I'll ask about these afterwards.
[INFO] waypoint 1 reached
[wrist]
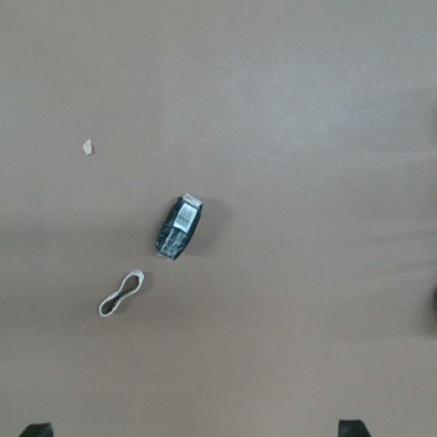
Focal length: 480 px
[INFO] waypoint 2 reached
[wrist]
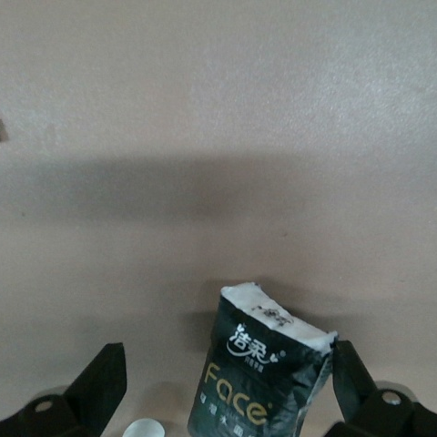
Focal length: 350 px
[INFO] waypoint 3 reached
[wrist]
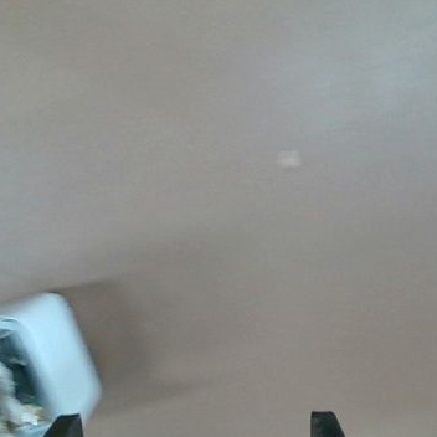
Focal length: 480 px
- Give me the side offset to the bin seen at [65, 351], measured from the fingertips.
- 16.0 centimetres left
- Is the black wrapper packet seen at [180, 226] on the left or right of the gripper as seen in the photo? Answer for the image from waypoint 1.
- left
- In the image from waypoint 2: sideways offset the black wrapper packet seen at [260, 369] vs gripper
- 1.3 centimetres right
